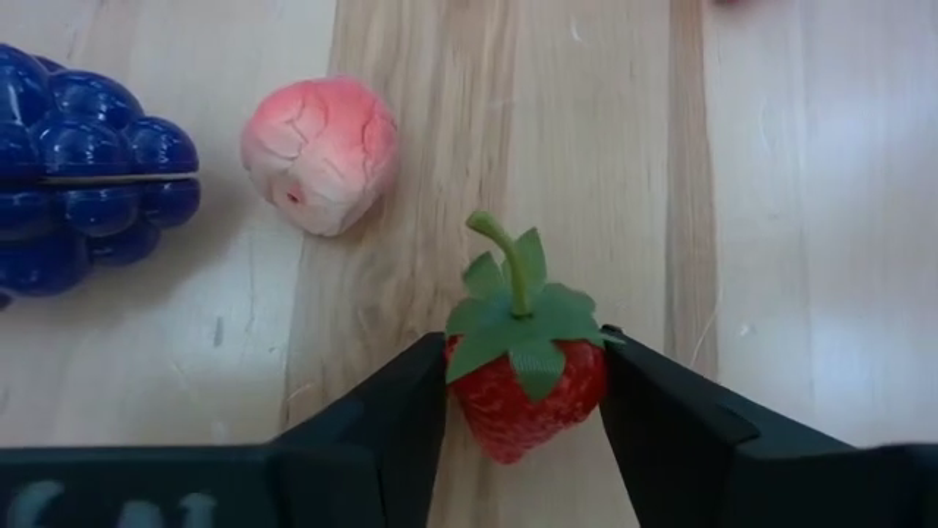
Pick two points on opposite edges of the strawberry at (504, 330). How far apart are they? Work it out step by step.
True size ≈ 3.0 cm
Edge pixels: (447, 366), (571, 290)
Apparent size = √((571 - 447)² + (366 - 290)²) = 145 px
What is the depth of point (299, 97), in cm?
8.9
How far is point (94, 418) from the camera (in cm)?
9.6
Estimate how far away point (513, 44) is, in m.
0.124
